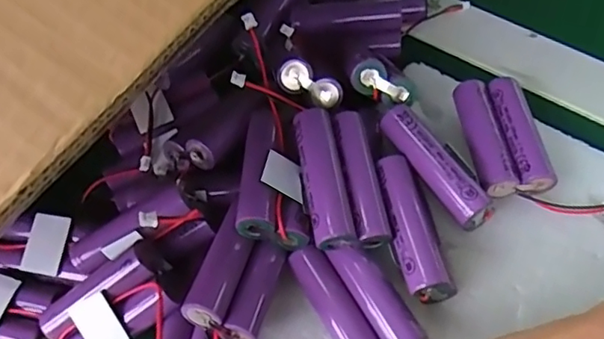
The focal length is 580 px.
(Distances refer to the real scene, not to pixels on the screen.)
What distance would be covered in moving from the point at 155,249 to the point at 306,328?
8.1 cm

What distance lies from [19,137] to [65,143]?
13 millimetres

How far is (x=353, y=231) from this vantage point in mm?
254

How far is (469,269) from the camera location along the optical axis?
28.6cm

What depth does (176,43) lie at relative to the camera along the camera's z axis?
18.7cm

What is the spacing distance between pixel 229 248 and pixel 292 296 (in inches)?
1.66

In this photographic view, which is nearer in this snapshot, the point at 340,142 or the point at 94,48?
the point at 94,48

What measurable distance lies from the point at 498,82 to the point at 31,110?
0.774ft

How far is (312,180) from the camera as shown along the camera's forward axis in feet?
0.857

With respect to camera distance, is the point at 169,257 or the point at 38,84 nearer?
the point at 38,84

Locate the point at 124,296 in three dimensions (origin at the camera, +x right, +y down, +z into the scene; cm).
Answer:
(-8.1, 5.8, 26.5)

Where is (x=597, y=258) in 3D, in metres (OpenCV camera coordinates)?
(0.144, 0.043, 0.281)

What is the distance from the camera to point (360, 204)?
0.862 ft

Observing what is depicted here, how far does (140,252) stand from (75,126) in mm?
113

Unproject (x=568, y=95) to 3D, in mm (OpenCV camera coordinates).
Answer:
(155, -43, 336)

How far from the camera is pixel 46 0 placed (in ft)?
0.612

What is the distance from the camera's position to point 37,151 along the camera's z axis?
16.8 cm

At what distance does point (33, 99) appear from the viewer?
0.174m

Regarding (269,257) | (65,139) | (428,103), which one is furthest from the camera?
(428,103)

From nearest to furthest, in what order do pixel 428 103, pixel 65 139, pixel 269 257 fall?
1. pixel 65 139
2. pixel 269 257
3. pixel 428 103

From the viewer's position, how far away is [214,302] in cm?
24.5

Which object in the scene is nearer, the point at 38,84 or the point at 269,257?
the point at 38,84
